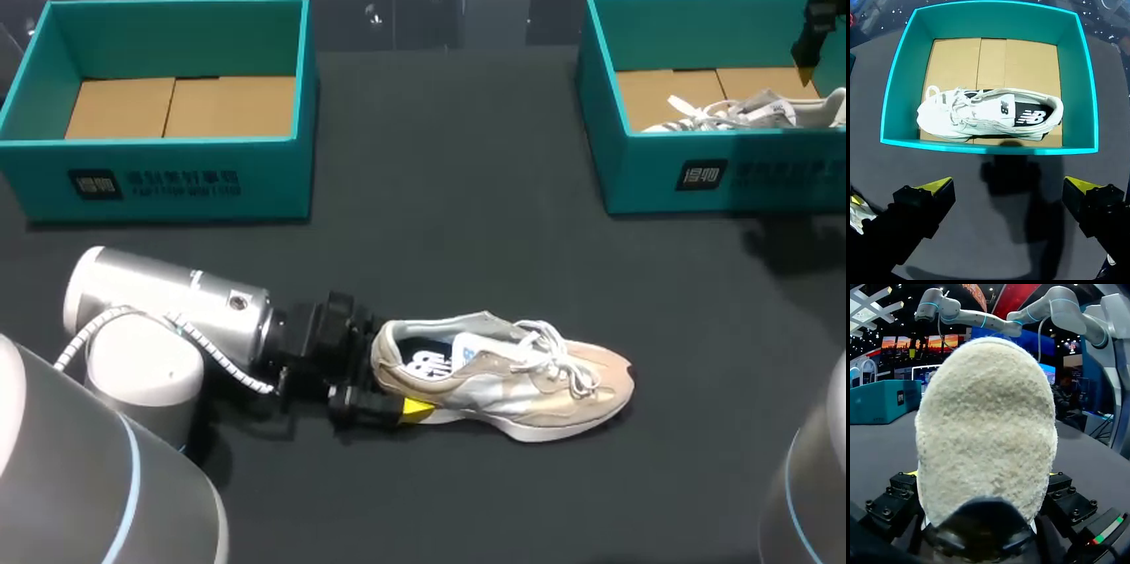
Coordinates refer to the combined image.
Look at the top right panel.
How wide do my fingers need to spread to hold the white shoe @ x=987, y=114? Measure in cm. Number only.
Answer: 7.9
